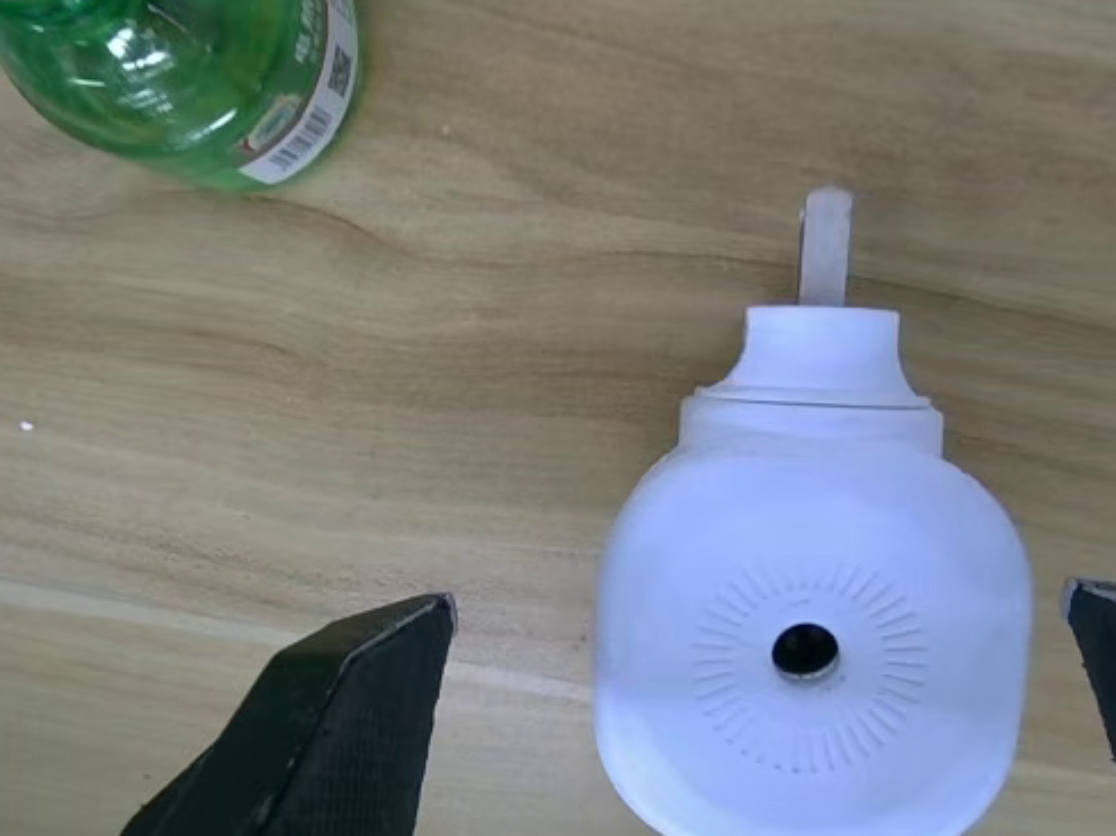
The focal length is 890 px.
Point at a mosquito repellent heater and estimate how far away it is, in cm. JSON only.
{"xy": [811, 648], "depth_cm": 10.0}
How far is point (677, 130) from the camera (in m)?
0.140
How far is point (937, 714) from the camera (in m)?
0.099
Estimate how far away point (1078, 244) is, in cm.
13.9
